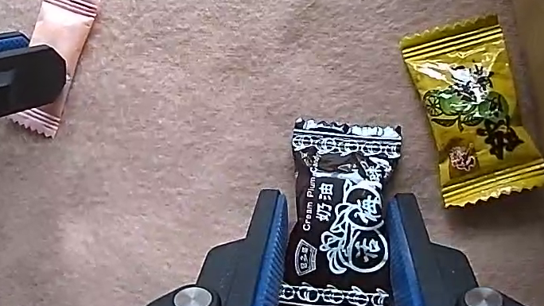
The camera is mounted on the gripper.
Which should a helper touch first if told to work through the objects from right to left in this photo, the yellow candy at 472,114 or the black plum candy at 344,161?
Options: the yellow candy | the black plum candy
the yellow candy

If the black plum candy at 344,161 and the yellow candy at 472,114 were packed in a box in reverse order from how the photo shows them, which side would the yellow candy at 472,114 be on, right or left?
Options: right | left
left

